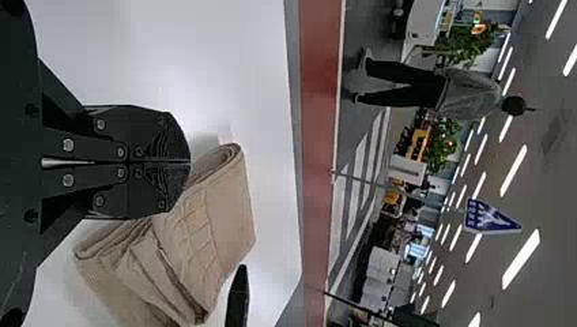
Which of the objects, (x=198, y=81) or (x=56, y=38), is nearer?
(x=56, y=38)

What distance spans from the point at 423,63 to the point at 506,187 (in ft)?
13.89

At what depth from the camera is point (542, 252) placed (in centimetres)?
395.7

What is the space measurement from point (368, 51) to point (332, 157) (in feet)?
4.91

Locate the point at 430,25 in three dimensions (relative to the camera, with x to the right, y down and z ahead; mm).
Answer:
(2104, -2031, 4332)

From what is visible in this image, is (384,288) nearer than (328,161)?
No

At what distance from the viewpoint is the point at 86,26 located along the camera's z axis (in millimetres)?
237

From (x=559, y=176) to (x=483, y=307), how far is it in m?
2.80

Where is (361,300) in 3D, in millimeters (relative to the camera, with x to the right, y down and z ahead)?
(2204, 4195, 8906)

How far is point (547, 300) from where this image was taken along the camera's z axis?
3502mm

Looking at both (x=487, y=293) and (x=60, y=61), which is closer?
(x=60, y=61)

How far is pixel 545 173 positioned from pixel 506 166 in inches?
95.02

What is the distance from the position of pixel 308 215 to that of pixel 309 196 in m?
0.26

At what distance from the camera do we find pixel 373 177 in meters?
6.84

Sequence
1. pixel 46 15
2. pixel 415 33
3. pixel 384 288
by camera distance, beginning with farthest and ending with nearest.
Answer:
pixel 384 288 → pixel 415 33 → pixel 46 15

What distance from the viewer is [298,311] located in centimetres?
422.6

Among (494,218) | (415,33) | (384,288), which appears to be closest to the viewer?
(494,218)

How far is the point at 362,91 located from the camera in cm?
421.1

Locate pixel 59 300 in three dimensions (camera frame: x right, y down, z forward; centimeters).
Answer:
(-22.3, 13.4, 28.3)

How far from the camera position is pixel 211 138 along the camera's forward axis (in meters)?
0.39

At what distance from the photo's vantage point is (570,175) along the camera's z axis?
149.81 inches

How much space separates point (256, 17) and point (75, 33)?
23.1 centimetres

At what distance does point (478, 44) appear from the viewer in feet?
25.15
